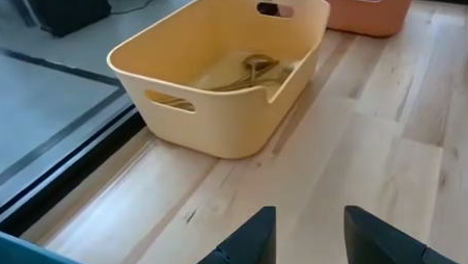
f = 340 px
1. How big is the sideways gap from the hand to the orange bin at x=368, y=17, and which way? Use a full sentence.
Seen from the wrist camera, the orange bin at x=368, y=17 is offset from the fingertips by 10.3 cm right.
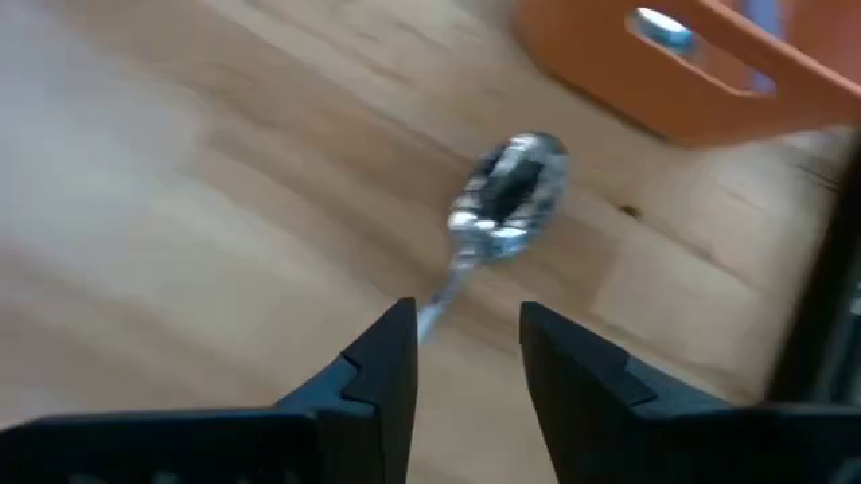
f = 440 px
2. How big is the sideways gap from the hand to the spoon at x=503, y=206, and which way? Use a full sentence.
Seen from the wrist camera, the spoon at x=503, y=206 is offset from the fingertips by 1.5 cm right.
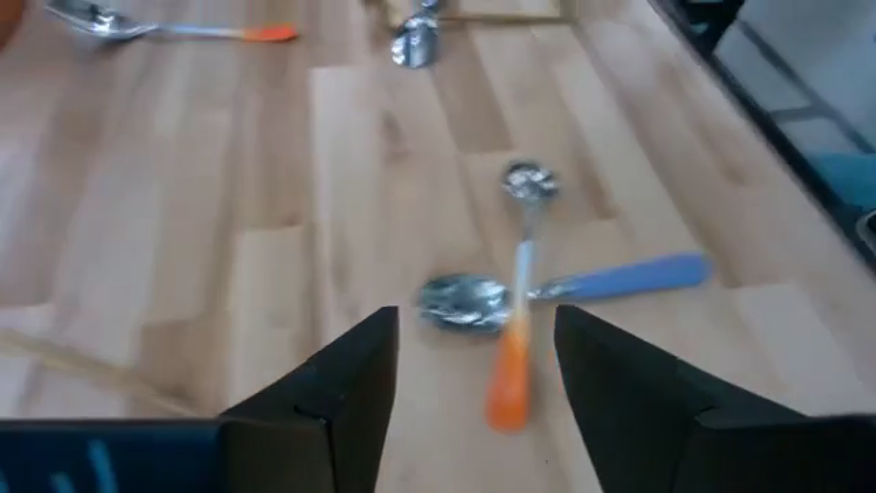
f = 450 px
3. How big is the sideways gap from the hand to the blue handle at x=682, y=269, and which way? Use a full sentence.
Seen from the wrist camera, the blue handle at x=682, y=269 is offset from the fingertips by 12.1 cm right.
